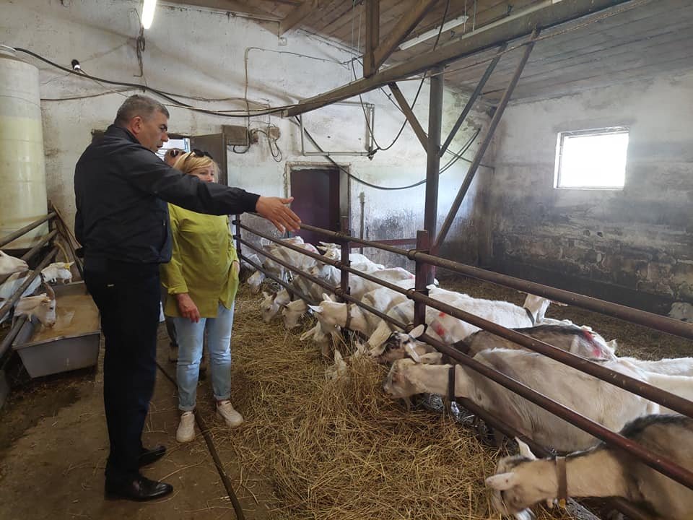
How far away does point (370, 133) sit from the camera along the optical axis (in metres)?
7.69

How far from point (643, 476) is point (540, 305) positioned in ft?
6.54

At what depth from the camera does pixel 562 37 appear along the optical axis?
203 inches

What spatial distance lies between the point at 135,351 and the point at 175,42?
227 inches

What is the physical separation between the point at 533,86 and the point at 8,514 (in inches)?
314

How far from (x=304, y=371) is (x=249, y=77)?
5264mm

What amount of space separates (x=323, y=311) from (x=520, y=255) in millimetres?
6031

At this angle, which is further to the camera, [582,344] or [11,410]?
[11,410]

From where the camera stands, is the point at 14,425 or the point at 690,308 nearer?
the point at 14,425

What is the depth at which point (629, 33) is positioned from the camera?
4906mm

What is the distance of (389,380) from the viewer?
227 cm

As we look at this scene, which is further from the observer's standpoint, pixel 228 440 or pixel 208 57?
pixel 208 57

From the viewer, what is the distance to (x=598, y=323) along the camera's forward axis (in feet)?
18.9

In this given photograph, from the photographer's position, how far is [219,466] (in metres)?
2.33

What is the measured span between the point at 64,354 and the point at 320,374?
200 cm

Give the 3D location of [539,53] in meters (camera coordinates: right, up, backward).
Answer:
(2.57, 2.75, -5.69)

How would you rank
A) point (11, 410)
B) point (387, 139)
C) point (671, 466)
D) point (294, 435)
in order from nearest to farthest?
point (671, 466), point (294, 435), point (11, 410), point (387, 139)

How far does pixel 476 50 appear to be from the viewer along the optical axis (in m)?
2.89

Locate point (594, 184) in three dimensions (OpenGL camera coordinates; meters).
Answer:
(3.97, 1.21, -6.84)

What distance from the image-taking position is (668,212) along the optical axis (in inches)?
230

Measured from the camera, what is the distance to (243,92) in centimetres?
676

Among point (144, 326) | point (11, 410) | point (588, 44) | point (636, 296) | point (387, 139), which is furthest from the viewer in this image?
point (387, 139)

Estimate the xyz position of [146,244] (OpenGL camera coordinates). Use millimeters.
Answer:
(-864, 67, -1844)
